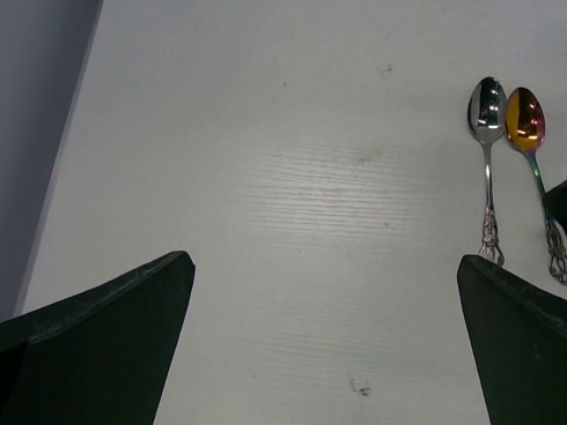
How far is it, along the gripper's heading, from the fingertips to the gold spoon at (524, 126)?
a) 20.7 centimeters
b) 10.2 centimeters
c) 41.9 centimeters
a) 20.7 centimeters
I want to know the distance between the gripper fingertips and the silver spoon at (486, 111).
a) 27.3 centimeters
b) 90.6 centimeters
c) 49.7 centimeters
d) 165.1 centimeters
a) 27.3 centimeters
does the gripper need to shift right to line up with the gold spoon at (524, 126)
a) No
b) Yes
b) Yes
